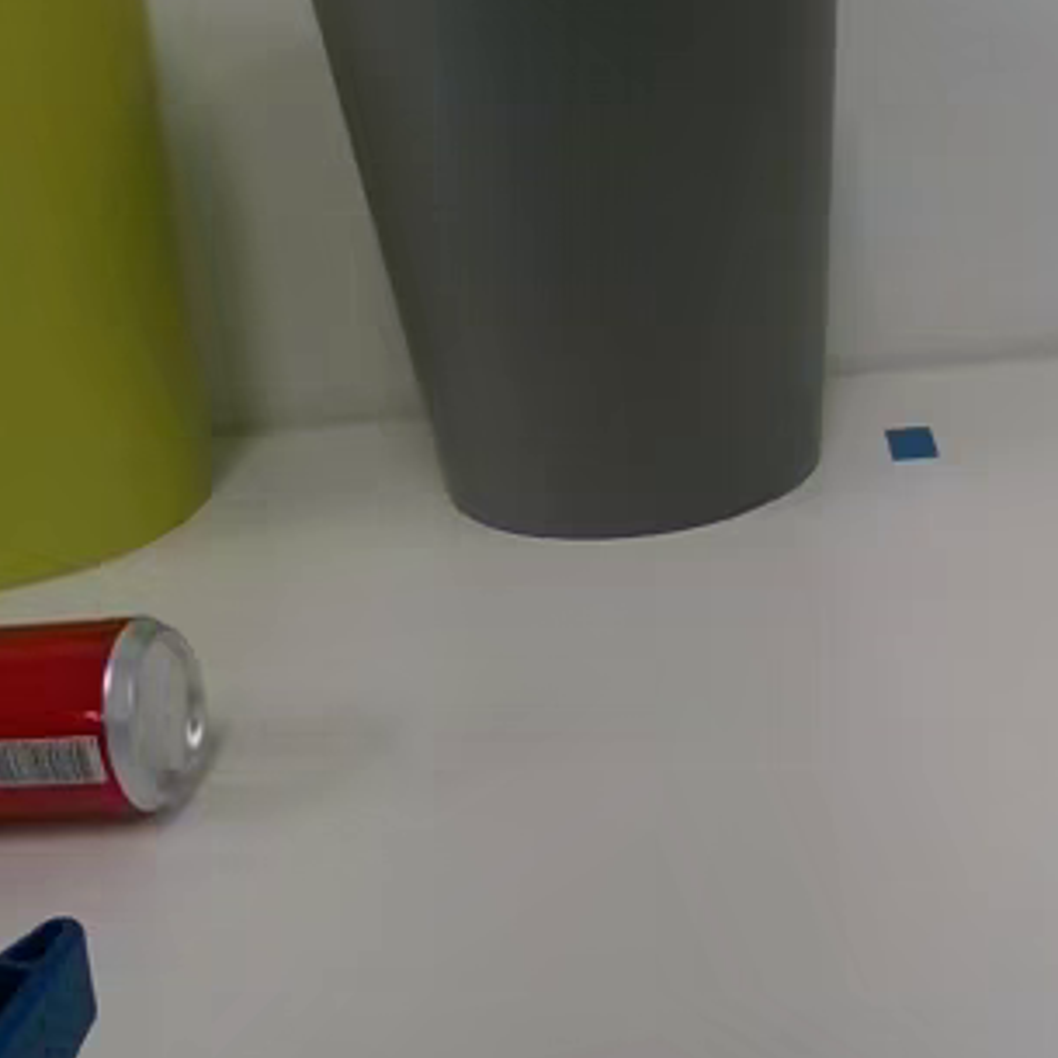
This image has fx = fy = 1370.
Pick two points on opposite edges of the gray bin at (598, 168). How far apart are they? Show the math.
Real span: about 16.4 cm
Opposite edges: (376, 220), (827, 170)
Apparent span = sqrt((827 - 376)^2 + (220 - 170)^2) = 454 px
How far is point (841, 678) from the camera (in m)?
0.39
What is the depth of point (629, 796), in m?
0.35
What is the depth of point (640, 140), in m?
0.44
